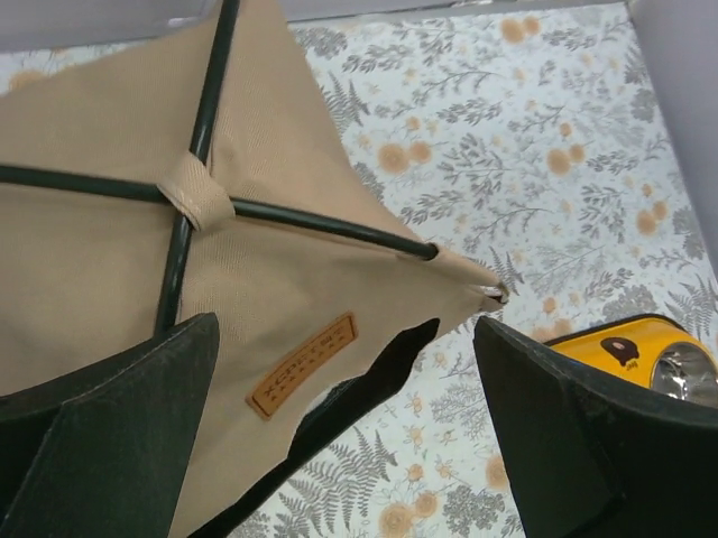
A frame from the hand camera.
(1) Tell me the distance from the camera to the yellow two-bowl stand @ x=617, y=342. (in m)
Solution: About 0.589 meters from the camera.
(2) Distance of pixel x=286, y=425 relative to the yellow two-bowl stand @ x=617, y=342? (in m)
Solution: About 0.538 meters apart.
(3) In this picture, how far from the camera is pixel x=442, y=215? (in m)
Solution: About 0.561 meters.
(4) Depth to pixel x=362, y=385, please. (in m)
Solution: 0.461 meters from the camera.
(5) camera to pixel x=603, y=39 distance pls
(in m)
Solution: I'd say 0.693 meters.
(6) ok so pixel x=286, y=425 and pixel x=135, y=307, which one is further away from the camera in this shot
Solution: That's pixel x=286, y=425.
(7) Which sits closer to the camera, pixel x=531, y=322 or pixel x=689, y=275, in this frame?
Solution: Looks like pixel x=531, y=322.
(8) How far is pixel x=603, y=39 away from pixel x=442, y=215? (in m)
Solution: ~0.434 meters
